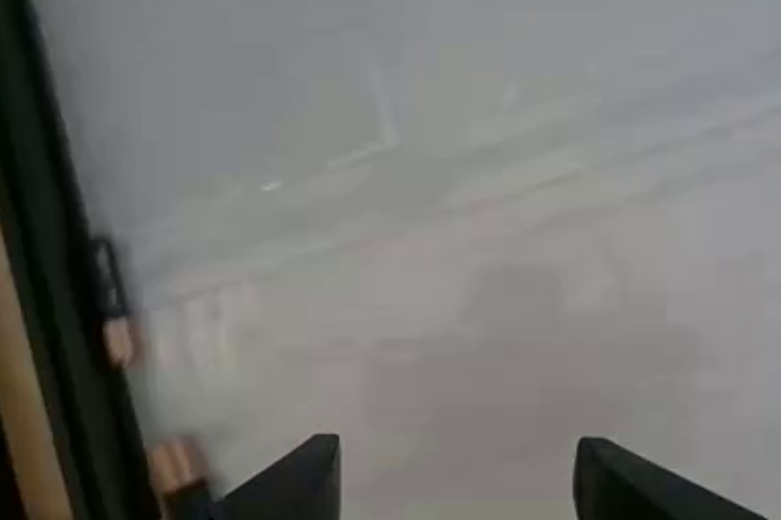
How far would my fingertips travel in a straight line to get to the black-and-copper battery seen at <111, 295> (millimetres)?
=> 161 mm
